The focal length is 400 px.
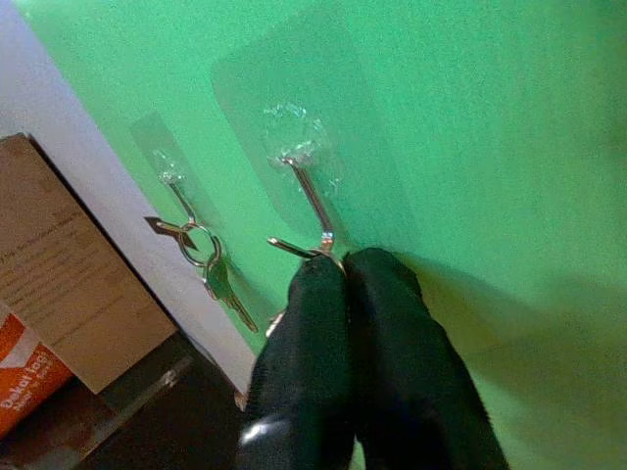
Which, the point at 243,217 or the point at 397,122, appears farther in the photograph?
the point at 243,217

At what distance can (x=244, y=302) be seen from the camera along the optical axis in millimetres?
221

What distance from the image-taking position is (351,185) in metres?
0.092

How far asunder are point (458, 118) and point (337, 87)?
1.00 inches

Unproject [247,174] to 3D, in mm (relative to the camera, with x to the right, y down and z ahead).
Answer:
(-21, -18, 124)

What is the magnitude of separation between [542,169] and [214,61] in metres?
0.081

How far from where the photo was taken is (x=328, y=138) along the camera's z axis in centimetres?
8.8

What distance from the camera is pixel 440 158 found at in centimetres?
7.1

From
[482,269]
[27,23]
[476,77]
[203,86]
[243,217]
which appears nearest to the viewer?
[476,77]

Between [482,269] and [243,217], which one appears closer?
[482,269]

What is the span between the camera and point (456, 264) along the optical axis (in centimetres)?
8.4

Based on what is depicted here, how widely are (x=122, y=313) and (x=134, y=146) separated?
50.1cm

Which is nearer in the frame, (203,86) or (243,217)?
(203,86)

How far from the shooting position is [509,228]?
0.070 metres

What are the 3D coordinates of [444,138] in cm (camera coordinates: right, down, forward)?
(2.3, -1.6, 6.8)

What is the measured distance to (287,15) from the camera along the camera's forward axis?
0.075m

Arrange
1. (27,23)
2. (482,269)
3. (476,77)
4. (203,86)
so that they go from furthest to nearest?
1. (27,23)
2. (203,86)
3. (482,269)
4. (476,77)

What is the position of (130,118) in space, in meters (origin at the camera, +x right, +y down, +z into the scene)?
(-0.083, -0.051, 0.178)

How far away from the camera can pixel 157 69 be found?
12.5cm

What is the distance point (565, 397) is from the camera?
8.4 centimetres

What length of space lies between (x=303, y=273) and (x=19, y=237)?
610 millimetres

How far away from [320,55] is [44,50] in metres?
0.219

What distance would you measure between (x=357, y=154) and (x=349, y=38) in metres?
0.024
